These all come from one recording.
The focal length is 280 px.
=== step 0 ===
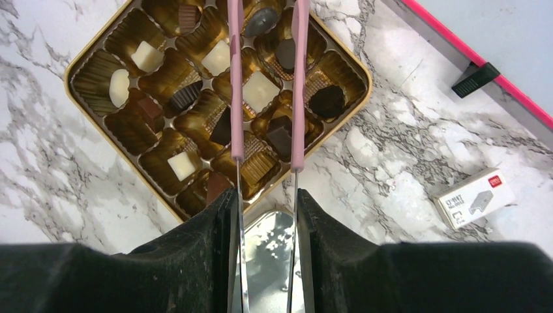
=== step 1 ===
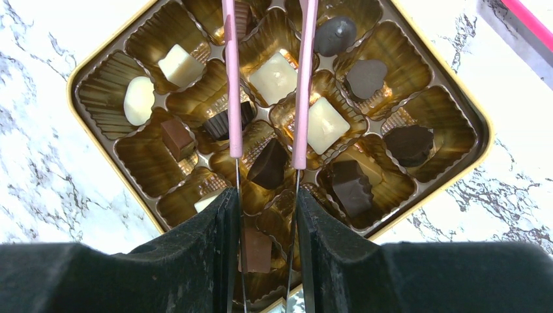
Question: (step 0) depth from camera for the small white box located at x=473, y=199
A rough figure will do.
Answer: Roughly 23 centimeters

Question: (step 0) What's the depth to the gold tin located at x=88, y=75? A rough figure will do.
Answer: Roughly 24 centimeters

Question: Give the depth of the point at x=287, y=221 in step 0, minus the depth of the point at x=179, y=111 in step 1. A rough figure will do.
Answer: 10 centimeters

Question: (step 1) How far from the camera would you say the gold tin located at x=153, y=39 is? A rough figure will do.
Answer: Roughly 17 centimeters

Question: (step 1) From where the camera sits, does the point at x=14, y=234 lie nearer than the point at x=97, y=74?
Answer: Nope

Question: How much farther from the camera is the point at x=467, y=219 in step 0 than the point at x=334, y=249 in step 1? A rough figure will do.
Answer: 17 centimeters

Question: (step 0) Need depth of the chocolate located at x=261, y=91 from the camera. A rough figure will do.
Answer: Roughly 24 centimeters

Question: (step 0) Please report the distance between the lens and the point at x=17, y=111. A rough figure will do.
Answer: Roughly 29 centimeters

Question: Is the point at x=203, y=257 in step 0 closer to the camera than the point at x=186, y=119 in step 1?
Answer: Yep

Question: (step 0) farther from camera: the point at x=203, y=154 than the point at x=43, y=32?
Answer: Nope

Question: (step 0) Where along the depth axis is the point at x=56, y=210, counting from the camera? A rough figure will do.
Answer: Roughly 30 centimeters

